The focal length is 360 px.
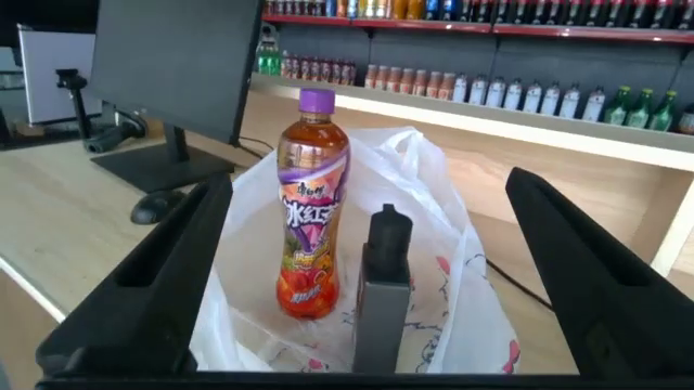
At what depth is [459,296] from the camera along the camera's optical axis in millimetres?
274

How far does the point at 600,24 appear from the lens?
1186 mm

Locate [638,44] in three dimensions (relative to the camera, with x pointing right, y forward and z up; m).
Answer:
(1.013, 1.199, 0.507)

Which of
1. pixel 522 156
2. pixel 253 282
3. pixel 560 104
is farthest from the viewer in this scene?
pixel 560 104

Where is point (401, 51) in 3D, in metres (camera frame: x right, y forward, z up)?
(0.267, 1.606, 0.643)

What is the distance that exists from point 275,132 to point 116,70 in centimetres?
32.5

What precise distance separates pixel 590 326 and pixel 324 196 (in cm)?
21.9

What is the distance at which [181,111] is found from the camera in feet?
1.85

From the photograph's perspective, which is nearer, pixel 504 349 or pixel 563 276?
pixel 563 276

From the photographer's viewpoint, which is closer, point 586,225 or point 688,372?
point 688,372

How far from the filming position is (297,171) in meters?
0.28

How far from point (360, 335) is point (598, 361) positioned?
196 millimetres

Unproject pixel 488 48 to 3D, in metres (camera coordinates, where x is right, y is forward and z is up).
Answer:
(0.589, 1.424, 0.586)

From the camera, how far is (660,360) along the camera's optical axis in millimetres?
62

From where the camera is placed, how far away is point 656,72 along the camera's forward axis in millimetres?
1203

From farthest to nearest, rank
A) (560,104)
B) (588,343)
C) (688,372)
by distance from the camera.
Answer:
(560,104) > (588,343) > (688,372)

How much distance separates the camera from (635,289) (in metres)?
0.07

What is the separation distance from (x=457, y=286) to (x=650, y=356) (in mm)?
227

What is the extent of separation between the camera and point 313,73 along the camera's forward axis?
5.647ft

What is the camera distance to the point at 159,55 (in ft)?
1.96

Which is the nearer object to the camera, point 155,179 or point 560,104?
point 155,179

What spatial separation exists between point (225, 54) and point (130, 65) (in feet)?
0.91

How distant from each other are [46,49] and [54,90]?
4.36 inches
